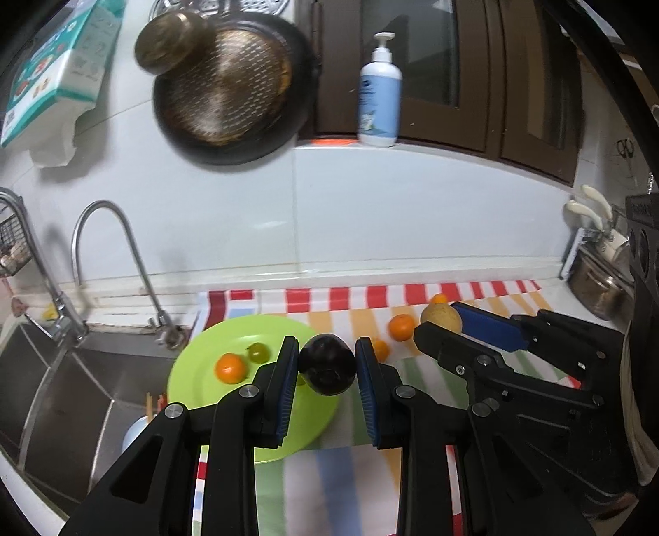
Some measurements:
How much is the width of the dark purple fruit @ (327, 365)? 2.6 cm
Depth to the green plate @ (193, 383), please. 27.3 cm
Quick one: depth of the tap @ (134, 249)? 26.1 cm
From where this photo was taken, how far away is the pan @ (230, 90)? 21.7 cm
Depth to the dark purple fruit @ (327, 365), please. 10.9 cm
